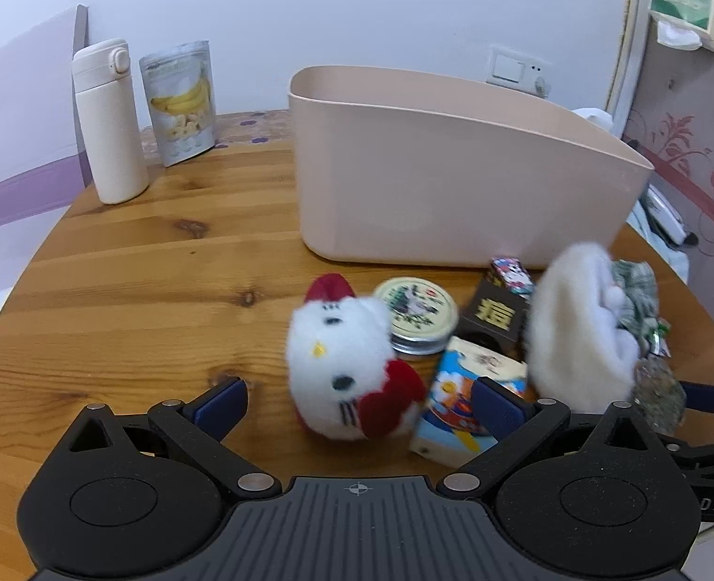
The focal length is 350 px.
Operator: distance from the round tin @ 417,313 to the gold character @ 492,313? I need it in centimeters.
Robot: Around 4.3 cm.
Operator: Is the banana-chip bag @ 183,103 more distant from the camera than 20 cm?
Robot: Yes.
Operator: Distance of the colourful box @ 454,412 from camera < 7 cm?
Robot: No.
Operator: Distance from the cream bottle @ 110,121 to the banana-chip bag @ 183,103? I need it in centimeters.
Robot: Around 12.5 cm.
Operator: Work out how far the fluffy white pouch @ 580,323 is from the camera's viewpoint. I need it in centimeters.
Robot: Around 14.4 cm.
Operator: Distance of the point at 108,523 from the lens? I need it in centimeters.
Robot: Around 3.9 cm.
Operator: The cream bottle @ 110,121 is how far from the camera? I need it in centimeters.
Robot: Around 25.1 cm.
